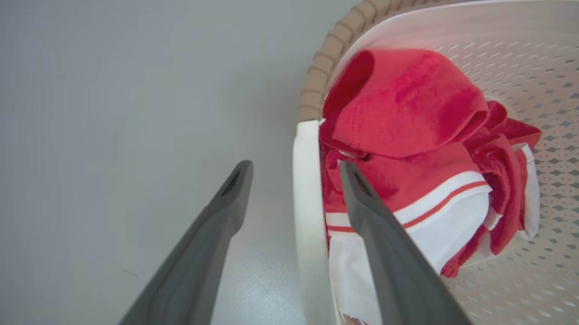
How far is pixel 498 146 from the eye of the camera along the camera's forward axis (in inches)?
6.20

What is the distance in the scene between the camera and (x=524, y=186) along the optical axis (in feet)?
0.607
